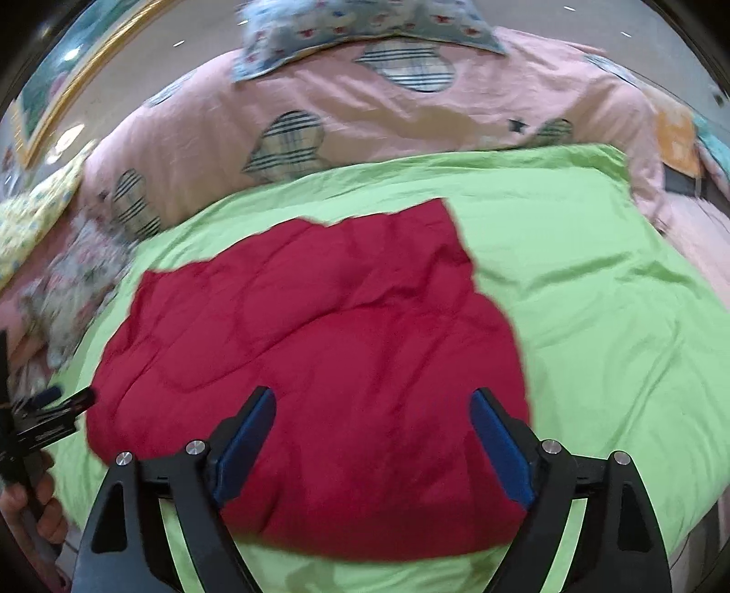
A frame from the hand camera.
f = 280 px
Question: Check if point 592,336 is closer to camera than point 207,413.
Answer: Nope.

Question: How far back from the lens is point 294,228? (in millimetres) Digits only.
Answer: 286

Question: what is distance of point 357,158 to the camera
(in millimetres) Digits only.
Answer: 516

